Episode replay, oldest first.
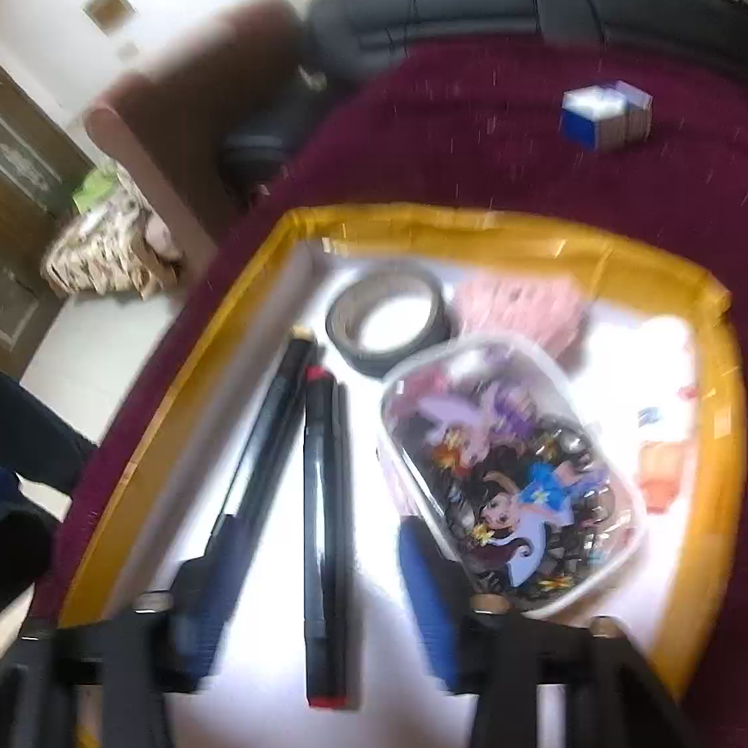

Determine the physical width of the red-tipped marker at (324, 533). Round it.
2 cm
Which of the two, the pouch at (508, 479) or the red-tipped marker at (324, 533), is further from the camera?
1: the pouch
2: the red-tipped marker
2: the red-tipped marker
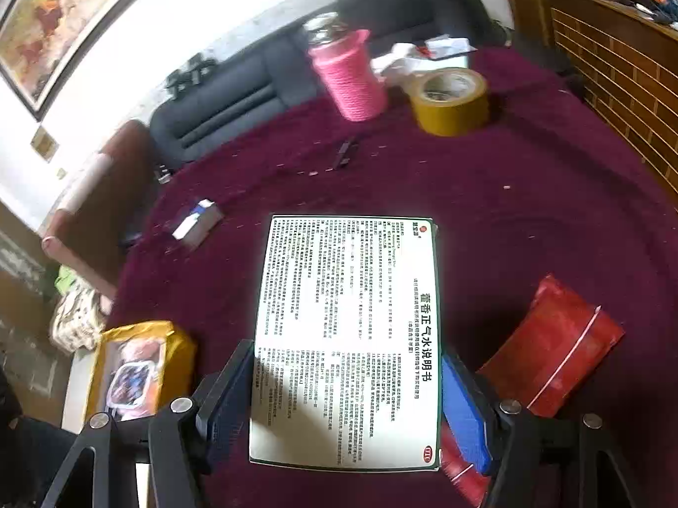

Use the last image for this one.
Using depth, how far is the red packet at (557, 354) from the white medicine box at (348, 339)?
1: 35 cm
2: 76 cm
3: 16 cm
3: 16 cm
